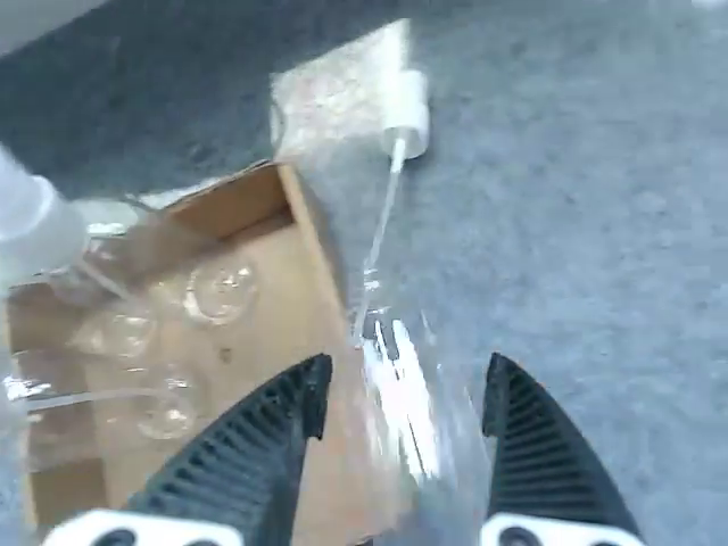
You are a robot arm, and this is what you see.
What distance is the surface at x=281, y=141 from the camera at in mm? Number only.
269
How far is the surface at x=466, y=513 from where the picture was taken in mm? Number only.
214
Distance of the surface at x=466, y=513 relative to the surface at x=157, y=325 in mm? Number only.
174
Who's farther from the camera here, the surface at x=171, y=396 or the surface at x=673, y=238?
surface at x=171, y=396
